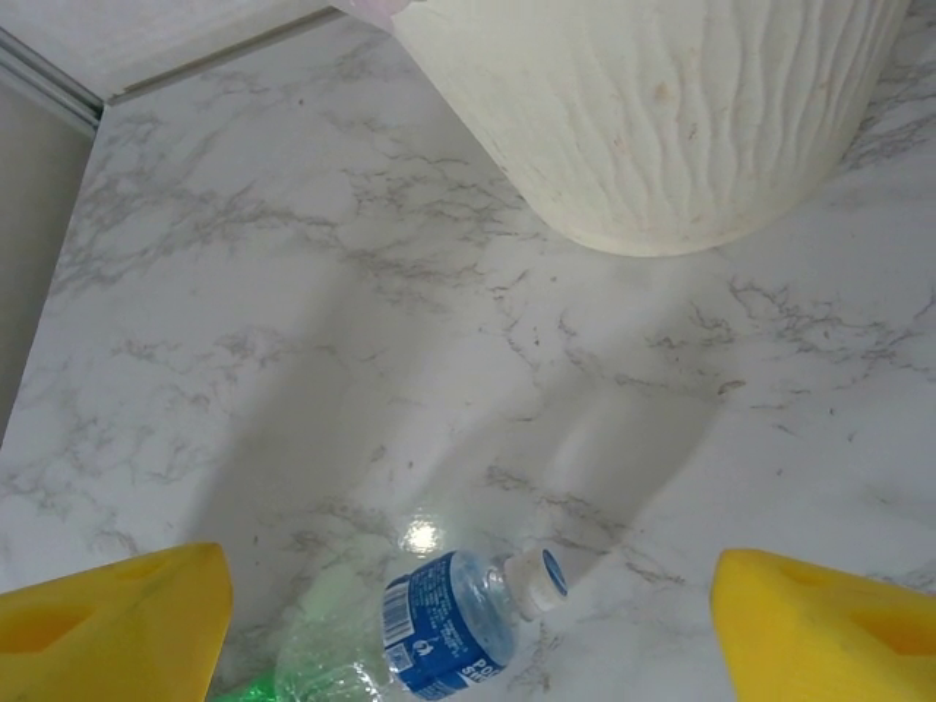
Query: Which way and how far, horizontally and vertically, to line the fingers up with the blue label at pixel (x=439, y=636) (centimetres)? No need to be exact.
Result: Left by 2 centimeters / down by 16 centimeters
Query: Suppose you drive the end effector forward by 5 centimeters. Would you still come up short of the blue label at pixel (x=439, y=636)? Write 1 for yes and 0 for no.
Result: 1
